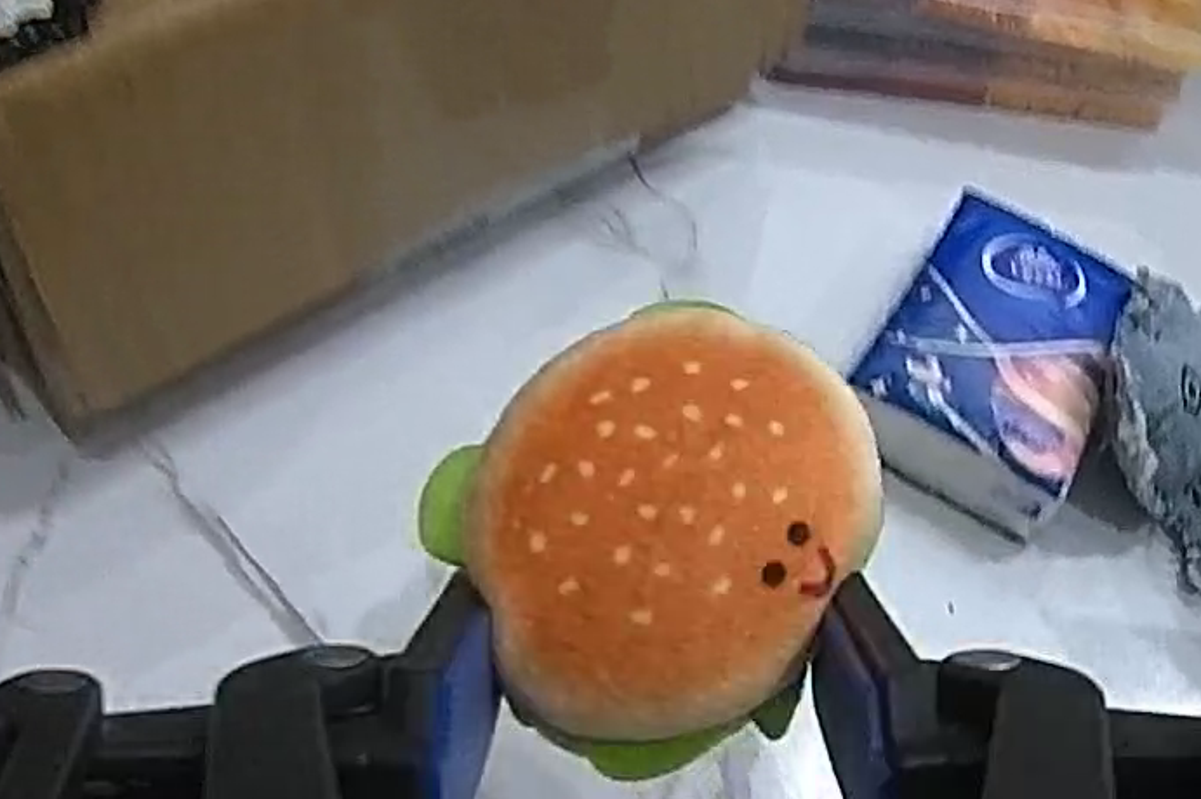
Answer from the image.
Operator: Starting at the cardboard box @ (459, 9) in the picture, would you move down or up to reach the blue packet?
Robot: Down.
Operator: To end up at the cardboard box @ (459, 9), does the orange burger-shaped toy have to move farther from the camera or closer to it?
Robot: Farther.
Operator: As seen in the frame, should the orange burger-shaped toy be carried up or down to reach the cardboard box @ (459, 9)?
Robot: Up.
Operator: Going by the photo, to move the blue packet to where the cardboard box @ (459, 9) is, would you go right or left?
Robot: Left.
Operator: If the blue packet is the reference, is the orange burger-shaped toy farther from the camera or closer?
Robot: Closer.
